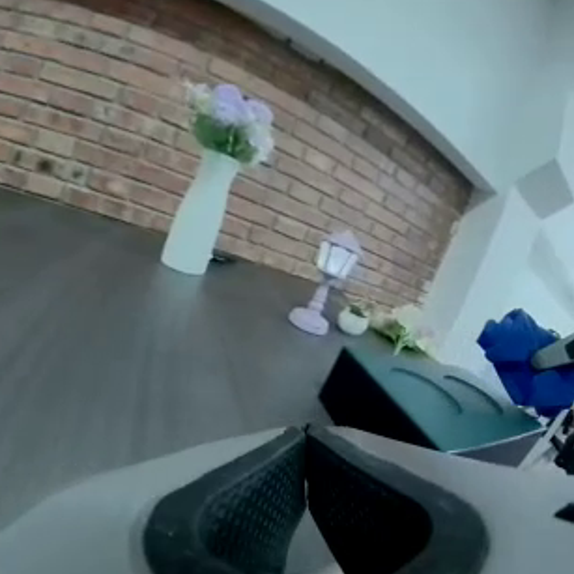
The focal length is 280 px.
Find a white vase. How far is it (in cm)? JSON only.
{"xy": [197, 225], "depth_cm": 50.2}
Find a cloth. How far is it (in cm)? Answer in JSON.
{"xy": [507, 341], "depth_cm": 29.5}
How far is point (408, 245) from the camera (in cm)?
110.9
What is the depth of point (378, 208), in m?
0.993
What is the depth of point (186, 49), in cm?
59.8
